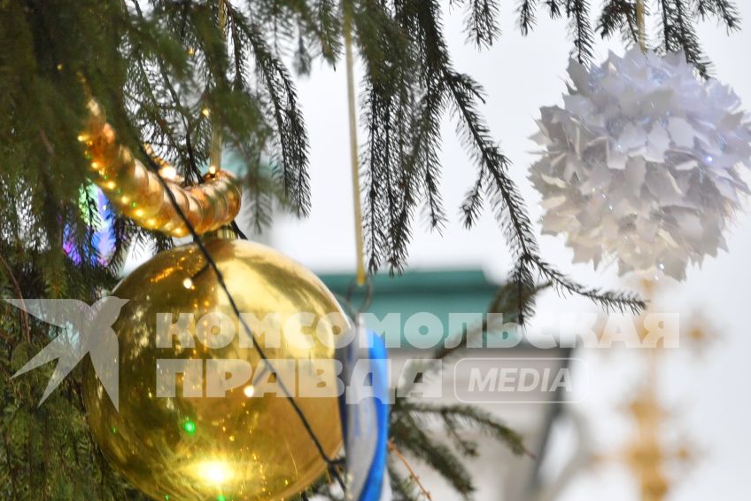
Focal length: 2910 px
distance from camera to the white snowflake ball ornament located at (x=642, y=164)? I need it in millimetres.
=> 1836
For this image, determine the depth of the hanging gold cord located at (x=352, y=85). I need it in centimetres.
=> 173.4
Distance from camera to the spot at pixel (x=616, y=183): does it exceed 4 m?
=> No
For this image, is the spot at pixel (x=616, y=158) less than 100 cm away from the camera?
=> No
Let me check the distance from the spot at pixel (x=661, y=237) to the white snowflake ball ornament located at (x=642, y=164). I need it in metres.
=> 0.049
